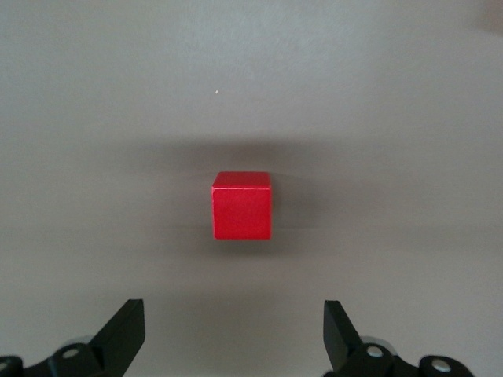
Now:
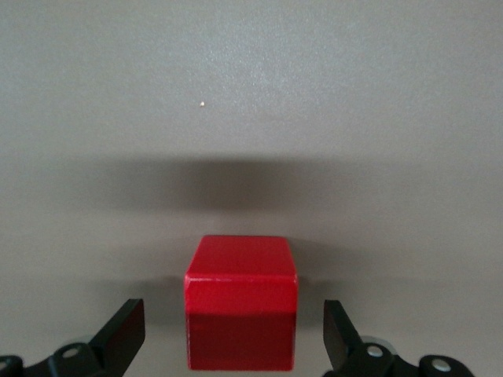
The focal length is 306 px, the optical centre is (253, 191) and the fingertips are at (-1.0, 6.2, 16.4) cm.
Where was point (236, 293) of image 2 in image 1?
[239, 195]
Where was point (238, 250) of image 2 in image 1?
[240, 177]
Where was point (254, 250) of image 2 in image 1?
[249, 177]
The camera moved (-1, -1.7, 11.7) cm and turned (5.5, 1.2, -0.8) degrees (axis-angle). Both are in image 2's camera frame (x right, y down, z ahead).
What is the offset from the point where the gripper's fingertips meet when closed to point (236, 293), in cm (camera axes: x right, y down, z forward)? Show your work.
Same point in image 1: (239, 195)
Lens distortion: small
With the camera's turn undone = (239, 195) rotated by (-5.5, -1.2, 0.8) degrees = (232, 224)
Parallax in y = 224 - 293 = -69 px
Pixels from centre = 224 - 191 = 33 px
Depth = (focal length · move down - pixels from centre · move ahead) / parallax = (306 · (-1.7) - 33 · 11.7) / (-69) = (-520.2 - 386.1) / (-69) = -906.3 / (-69) = 13.1 cm
Right of the camera = (x - centre x) · depth / focal length = (236 - 253) · 13.1 / 306 = -0.7 cm
Down from the camera = (y - centre y) · depth / focal length = (293 - 191) · 13.1 / 306 = 4.4 cm
Offset = (right, down, depth) - fingertips = (-0.7, 4.4, 13.1) - (-1.0, 6.2, 16.4) = (0.3, -1.8, -3.3) cm
Would the fingertips close on that exact spot? no
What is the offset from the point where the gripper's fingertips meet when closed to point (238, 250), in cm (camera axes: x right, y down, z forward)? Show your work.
Same point in image 1: (240, 177)
Lens distortion: small
With the camera's turn undone = (240, 177) rotated by (-5.5, -1.2, 0.8) degrees = (234, 206)
Parallax in y = 206 - 250 = -44 px
Pixels from centre = 206 - 191 = 15 px
Depth = (focal length · move down - pixels from centre · move ahead) / parallax = (306 · (-1.7) - 15 · 11.7) / (-44) = (-520.2 - 175.5) / (-44) = -695.7 / (-44) = 15.8 cm
Right of the camera = (x - centre x) · depth / focal length = (238 - 253) · 15.8 / 306 = -0.8 cm
Down from the camera = (y - centre y) · depth / focal length = (250 - 191) · 15.8 / 306 = 3.0 cm
Offset = (right, down, depth) - fingertips = (-0.8, 3.0, 15.8) - (-1.0, 6.2, 16.4) = (0.2, -3.2, -0.6) cm
Would the fingertips close on that exact spot? no
